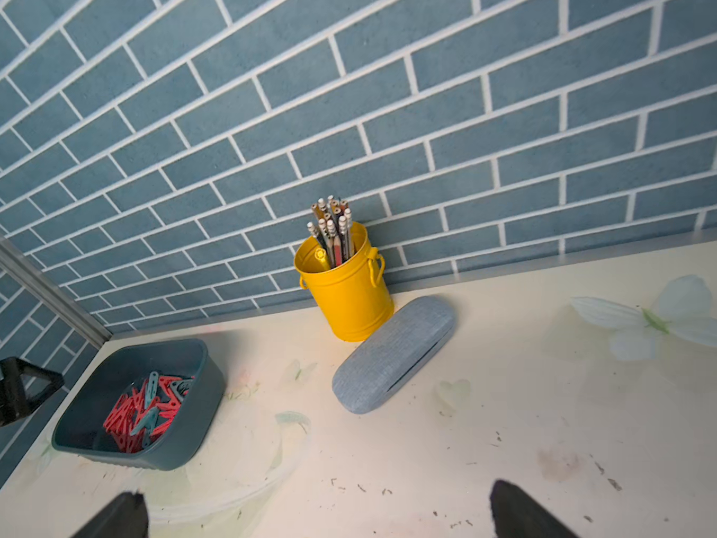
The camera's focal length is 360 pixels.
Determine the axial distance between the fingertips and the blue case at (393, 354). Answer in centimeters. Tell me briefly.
26 centimeters.

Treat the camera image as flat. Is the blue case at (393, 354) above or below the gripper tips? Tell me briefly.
The blue case at (393, 354) appears above the gripper tips in the camera image.

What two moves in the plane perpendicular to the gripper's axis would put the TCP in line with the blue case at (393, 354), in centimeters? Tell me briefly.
Shift 9 centimeters to the right and 14 centimeters down.

